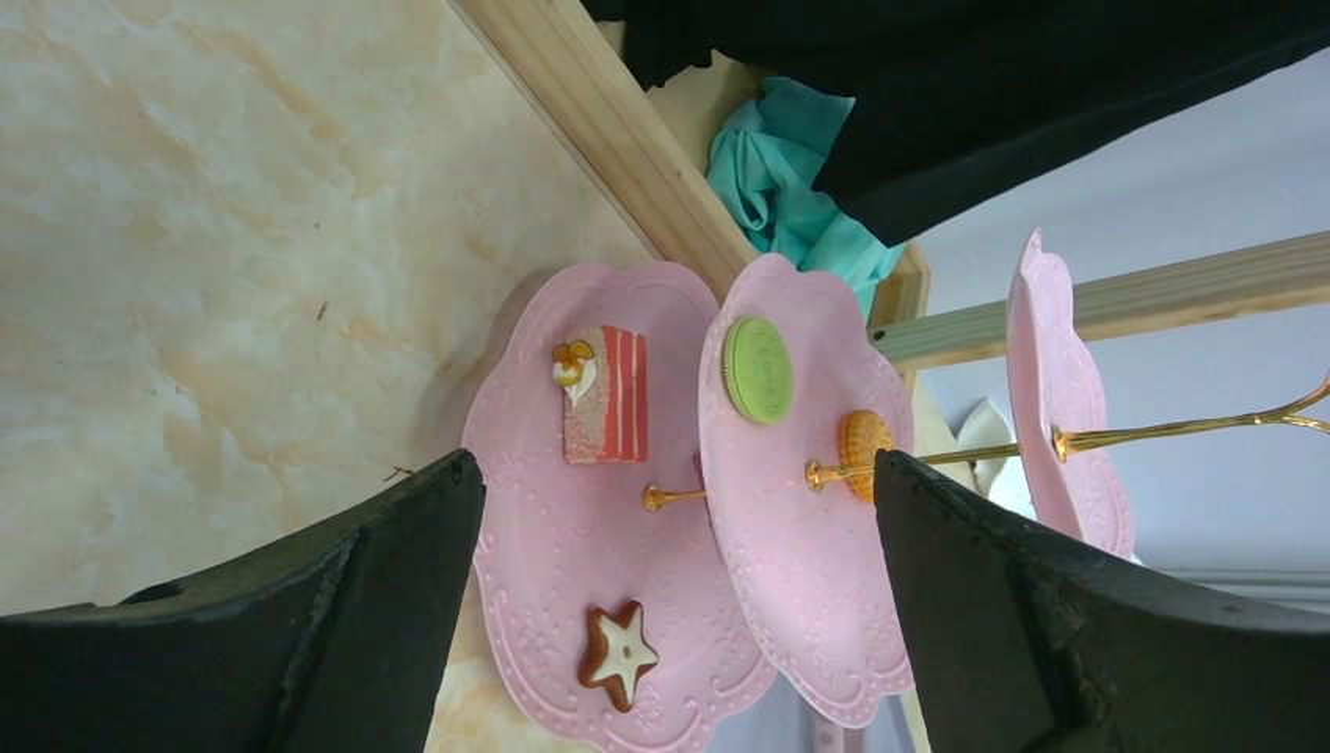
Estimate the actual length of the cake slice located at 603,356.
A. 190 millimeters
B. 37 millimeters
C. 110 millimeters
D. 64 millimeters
D
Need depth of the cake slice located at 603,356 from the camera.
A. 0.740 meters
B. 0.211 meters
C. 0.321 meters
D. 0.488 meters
C
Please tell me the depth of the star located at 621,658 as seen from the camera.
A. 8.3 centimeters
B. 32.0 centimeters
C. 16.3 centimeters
B
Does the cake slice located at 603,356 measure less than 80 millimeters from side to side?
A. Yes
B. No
A
